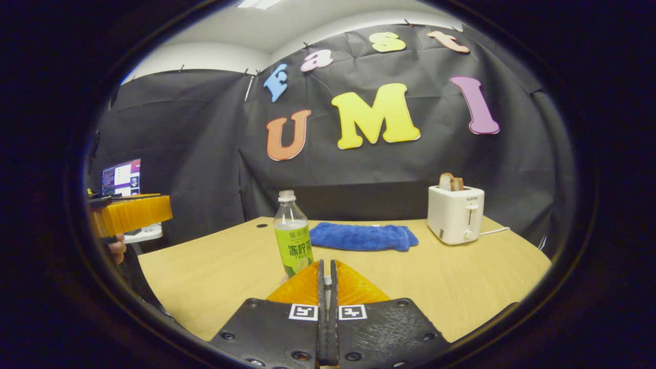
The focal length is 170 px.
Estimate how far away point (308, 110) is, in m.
0.76
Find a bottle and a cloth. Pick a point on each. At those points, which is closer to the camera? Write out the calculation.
Bottle: at (290, 221), depth ≈ 26.0 cm
Cloth: at (335, 236), depth ≈ 55.2 cm
Comparison: 26.0 < 55.2
Closer: bottle
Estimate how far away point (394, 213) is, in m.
0.69
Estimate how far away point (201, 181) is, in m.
0.88
